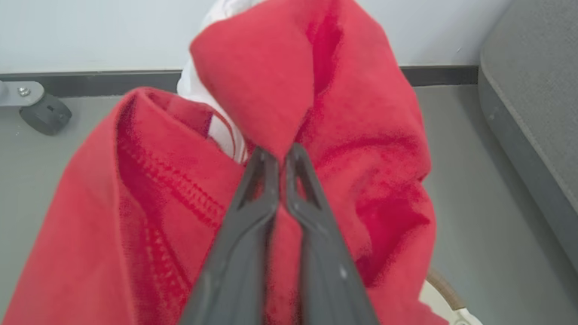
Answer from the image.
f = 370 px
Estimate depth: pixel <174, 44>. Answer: Around 21.1 inches.
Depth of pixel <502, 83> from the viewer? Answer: It's roughly 21.7 inches from the lens.
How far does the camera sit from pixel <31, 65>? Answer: Around 20.5 inches.
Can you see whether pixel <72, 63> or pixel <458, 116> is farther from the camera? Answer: The more distant is pixel <458, 116>.
